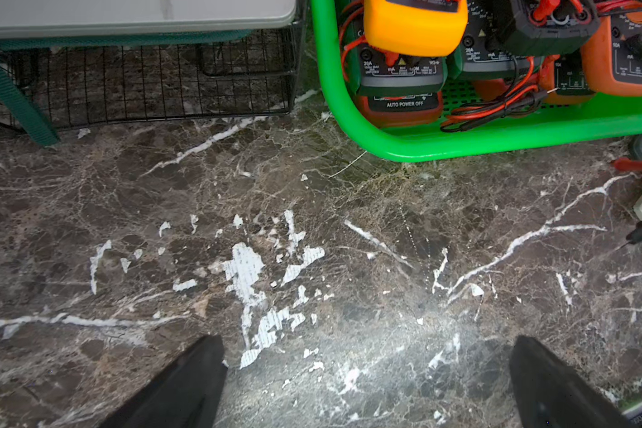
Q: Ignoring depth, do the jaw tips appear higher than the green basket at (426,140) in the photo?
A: no
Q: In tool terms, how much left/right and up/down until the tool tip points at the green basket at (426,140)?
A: 4.5 cm right, 1.0 cm up
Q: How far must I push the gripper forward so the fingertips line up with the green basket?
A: 15.4 cm
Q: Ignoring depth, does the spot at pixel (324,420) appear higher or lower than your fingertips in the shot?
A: lower
